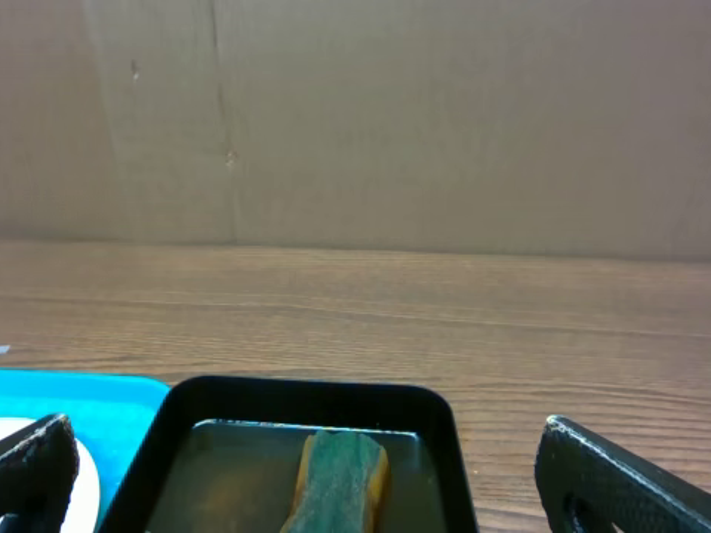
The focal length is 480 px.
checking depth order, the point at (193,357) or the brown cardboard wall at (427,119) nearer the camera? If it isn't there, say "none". point at (193,357)
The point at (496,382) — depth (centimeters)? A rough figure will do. 40
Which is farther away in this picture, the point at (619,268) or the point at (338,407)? point at (619,268)
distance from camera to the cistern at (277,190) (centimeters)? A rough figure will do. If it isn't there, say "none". none
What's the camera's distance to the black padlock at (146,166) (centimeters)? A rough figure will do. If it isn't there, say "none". none
